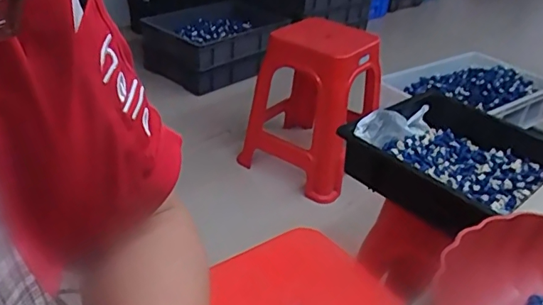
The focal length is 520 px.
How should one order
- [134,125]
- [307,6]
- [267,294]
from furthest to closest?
[307,6]
[267,294]
[134,125]

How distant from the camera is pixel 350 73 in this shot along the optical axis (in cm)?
154.0

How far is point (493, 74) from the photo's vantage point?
2.020 meters

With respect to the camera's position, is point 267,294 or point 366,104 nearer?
point 267,294

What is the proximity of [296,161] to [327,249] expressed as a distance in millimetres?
837

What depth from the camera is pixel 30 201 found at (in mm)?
249

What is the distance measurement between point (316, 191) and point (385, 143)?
0.651m

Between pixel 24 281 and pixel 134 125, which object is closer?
pixel 24 281

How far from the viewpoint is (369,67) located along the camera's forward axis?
5.482ft

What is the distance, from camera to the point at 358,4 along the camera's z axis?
8.988 feet

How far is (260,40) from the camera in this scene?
7.282 ft

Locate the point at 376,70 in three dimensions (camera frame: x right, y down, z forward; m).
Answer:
(0.333, -0.261, 1.651)

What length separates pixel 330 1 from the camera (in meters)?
2.594

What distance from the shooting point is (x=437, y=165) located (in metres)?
0.992

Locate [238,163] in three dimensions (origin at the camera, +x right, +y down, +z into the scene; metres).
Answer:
(-0.115, 0.038, 1.804)

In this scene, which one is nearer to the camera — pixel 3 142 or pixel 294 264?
pixel 3 142

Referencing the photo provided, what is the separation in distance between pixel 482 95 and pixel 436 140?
3.382ft

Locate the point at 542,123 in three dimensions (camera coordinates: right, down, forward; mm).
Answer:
(1067, -113, 2042)

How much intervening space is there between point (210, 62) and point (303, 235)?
1.446m

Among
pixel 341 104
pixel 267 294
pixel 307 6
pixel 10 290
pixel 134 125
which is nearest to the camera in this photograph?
pixel 10 290

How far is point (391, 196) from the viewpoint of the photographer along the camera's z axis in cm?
87.0

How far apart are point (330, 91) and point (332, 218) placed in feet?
1.365

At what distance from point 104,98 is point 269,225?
59.51 inches
